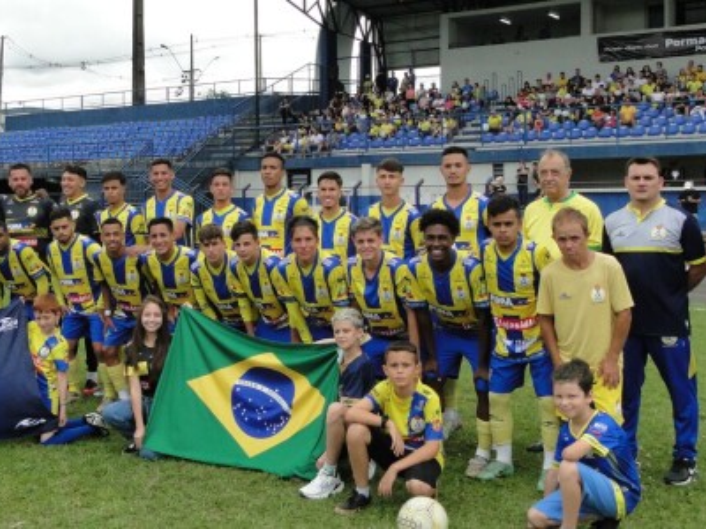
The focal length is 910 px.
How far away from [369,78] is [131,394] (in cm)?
3832

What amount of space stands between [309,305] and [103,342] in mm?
2417

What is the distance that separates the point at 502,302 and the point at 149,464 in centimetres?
285

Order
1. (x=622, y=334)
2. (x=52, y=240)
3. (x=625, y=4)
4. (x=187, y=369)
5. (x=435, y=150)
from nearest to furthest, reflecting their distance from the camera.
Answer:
(x=622, y=334)
(x=187, y=369)
(x=52, y=240)
(x=435, y=150)
(x=625, y=4)

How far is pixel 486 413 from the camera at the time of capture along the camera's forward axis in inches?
265

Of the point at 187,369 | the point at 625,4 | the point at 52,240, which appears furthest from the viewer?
the point at 625,4

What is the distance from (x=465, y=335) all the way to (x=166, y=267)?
9.11ft

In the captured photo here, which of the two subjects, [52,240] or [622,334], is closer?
[622,334]

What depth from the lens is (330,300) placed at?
284 inches

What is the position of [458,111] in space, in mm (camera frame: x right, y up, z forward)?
(4033, 5904, 35755)

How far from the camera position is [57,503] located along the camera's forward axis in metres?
5.84

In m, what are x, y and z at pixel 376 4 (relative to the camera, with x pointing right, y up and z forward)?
(1.08, 12.01, 42.34)

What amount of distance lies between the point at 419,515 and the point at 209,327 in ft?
8.42

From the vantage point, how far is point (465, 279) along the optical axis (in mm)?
6540

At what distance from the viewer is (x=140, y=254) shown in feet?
27.3

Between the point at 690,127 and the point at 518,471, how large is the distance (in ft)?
83.0

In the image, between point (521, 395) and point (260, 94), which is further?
point (260, 94)

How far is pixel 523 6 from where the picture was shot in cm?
3932

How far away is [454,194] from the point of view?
305 inches

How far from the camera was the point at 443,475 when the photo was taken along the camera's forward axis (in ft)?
21.8

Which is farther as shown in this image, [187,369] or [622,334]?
[187,369]

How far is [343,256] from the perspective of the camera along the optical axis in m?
8.30

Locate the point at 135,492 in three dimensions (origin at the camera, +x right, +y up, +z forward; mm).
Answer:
(-1473, -1548, 6076)
